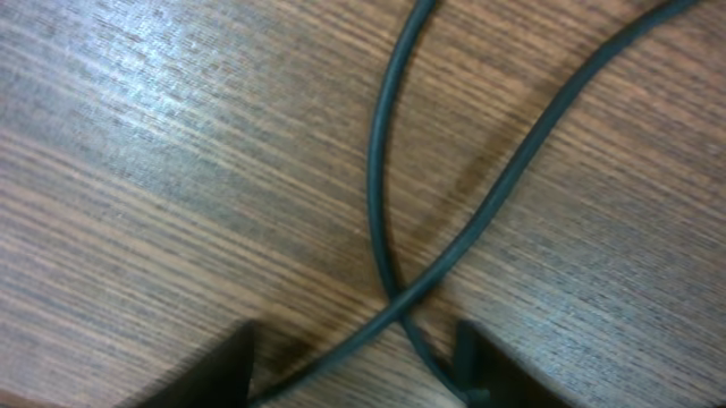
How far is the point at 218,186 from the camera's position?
3.66 inches

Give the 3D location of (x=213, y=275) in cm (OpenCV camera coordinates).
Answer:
(-3.8, 1.9, 9.6)

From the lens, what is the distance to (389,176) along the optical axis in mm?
93

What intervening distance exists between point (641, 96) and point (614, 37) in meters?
0.016

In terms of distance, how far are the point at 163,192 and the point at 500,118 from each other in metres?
0.087

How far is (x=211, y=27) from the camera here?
8.9cm

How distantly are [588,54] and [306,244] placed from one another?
0.084 meters

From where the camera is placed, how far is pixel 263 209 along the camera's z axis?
9.4 centimetres

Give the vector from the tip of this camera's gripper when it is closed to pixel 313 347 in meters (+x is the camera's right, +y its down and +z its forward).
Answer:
(-0.012, 0.004, 0.003)

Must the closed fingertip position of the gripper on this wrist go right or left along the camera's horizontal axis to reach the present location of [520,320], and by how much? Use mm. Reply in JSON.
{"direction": "right", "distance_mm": 43}

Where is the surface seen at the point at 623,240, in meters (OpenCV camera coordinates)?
(0.068, 0.010, 0.094)

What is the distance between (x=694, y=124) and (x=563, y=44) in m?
0.039

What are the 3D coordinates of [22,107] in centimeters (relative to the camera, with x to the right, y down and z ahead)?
(-8.4, -2.4, 9.1)

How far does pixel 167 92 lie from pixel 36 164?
3.9cm

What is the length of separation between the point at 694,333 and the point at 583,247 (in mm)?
39

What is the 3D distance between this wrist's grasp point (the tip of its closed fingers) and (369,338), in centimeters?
0.3

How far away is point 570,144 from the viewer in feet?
0.300

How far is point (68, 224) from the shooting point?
94mm

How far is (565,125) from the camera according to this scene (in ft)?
0.298

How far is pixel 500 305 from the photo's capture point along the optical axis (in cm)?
9.6

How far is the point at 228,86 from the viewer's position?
0.090m
